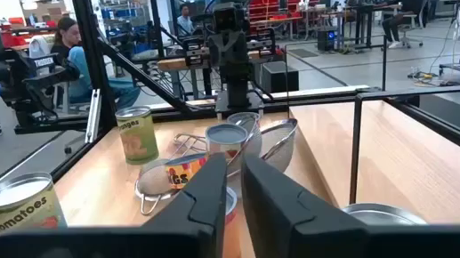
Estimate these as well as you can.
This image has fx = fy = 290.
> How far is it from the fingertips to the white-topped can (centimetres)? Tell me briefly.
About 28.4cm.
